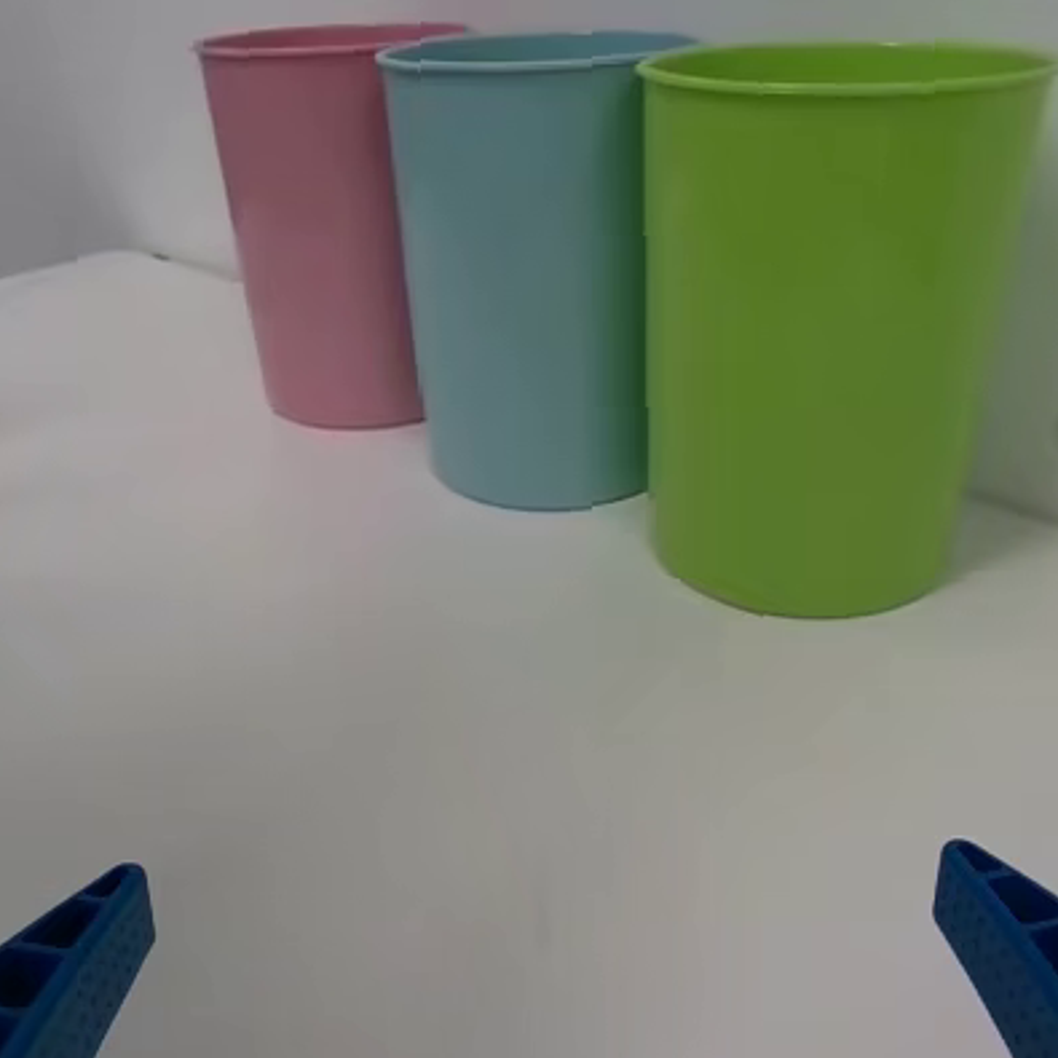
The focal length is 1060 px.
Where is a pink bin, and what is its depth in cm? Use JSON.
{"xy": [325, 226], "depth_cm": 60.8}
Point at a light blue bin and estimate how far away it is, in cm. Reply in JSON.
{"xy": [534, 266], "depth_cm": 50.5}
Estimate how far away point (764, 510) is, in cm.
45.5
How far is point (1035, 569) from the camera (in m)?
0.508
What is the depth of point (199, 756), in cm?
41.2
